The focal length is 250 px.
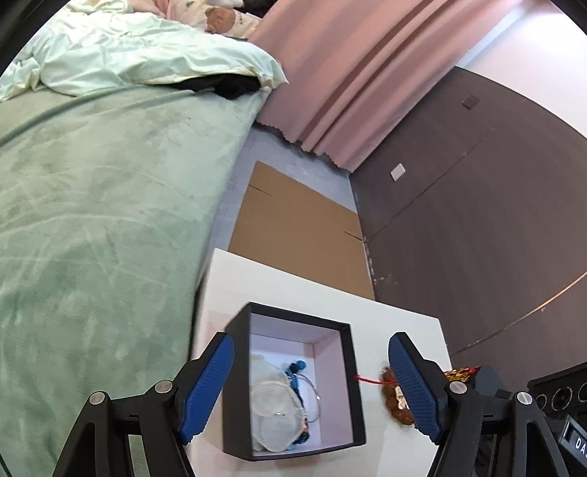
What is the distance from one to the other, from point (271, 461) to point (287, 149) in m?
1.604

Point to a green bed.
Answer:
(81,228)

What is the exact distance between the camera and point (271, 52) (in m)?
1.188

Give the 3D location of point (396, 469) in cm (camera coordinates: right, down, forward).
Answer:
(12.2, 27.6, 19.0)

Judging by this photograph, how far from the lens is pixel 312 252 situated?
107.8 cm

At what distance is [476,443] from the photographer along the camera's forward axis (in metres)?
0.036

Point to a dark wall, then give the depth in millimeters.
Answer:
[493,208], 720 millimeters

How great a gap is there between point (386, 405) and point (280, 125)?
1579 millimetres

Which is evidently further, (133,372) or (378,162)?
(378,162)

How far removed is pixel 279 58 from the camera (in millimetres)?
1206

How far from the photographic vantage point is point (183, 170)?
1.053 feet

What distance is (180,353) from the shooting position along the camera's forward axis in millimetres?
191

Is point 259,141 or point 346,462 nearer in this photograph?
point 346,462

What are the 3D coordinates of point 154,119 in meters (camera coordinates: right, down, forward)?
(-0.239, -0.211, 0.355)

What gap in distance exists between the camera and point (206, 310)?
0.220m

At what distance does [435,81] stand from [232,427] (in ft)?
5.950

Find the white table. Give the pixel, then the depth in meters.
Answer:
(308,286), 0.310 meters

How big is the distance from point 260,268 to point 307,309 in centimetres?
7.2

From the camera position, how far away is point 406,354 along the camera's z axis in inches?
3.30

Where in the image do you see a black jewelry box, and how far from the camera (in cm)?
(351, 387), 18.9 cm

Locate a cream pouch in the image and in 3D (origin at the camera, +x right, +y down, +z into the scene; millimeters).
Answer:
(273,410), at (-17, 128, 159)
